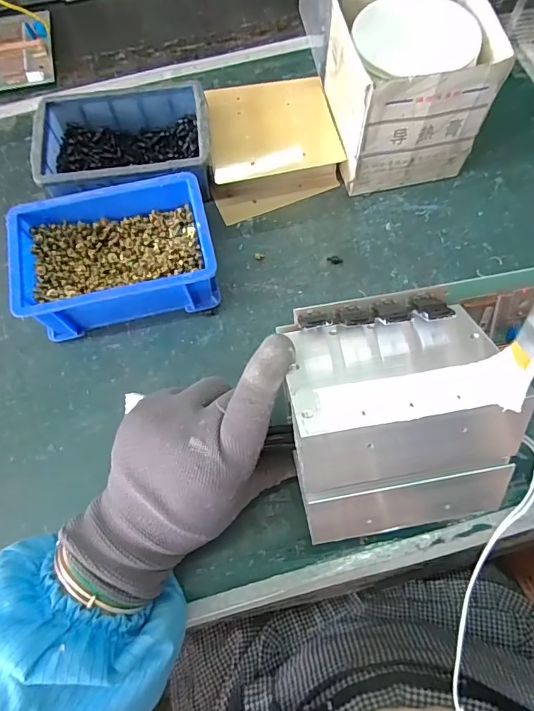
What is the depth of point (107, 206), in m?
0.329
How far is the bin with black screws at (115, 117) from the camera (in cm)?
39.4
